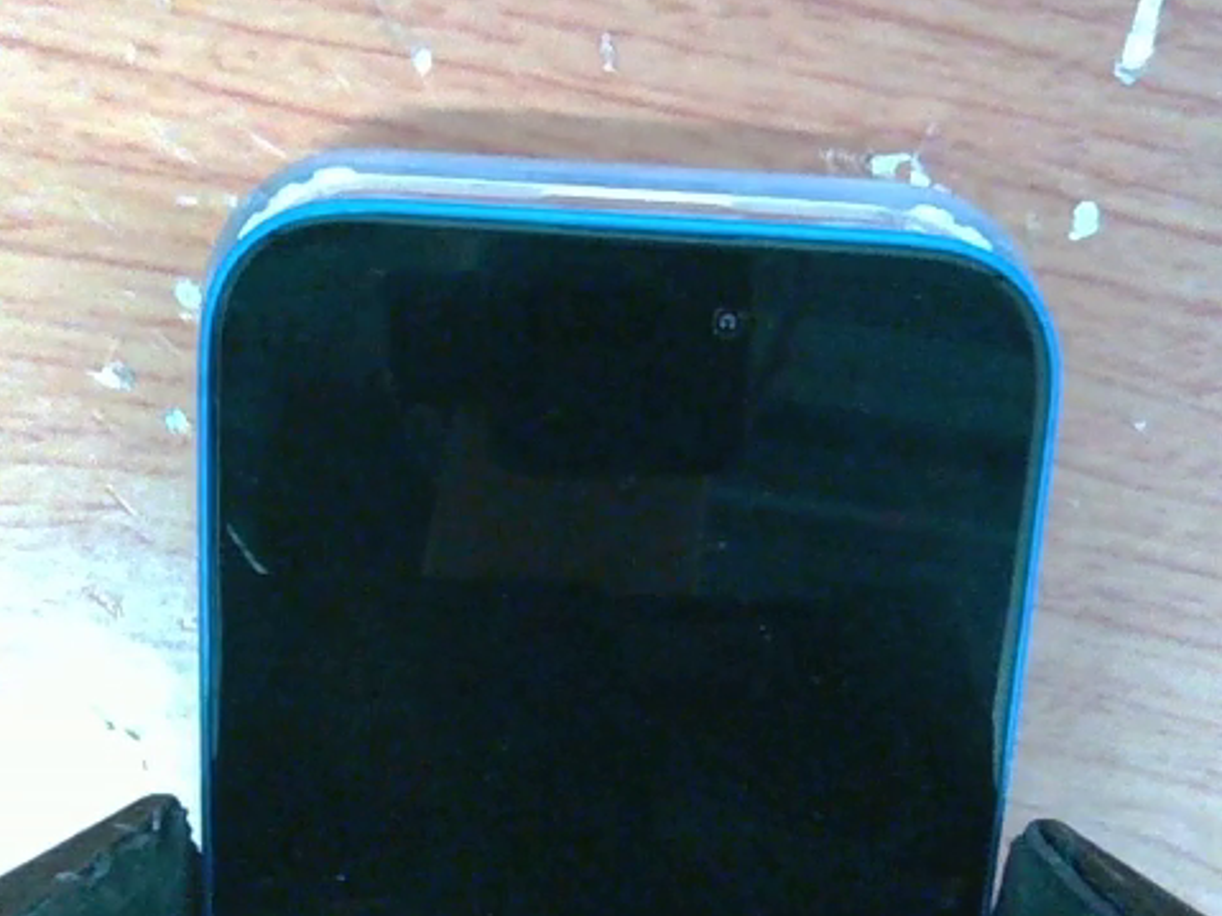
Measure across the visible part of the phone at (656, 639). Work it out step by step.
Real span ≈ 7.4 cm
Edge pixels: (200, 639), (1026, 639)
Apparent span = 1026 - 200 = 826 px
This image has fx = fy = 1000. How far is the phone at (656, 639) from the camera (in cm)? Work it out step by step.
Distance from the camera = focal length · real span / apparent span = 1000 · 7.4 / 826 = 9.0 cm
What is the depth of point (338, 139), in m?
0.096
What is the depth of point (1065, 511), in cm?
10.5
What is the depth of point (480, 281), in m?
0.081
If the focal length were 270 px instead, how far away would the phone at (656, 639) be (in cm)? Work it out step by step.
Distance from the camera = focal length · real span / apparent span = 270 · 7.4 / 826 = 2.4 cm
